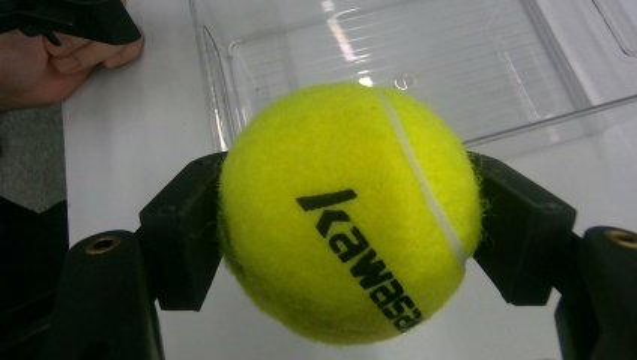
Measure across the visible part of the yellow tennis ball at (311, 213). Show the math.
Physical size: about 6.1 cm
Edge pixels: (220, 213), (480, 213)
Size in the image = 480 - 220 = 260 px
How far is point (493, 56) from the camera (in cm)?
25.6
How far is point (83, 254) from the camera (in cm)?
6.5
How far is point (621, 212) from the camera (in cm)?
21.8
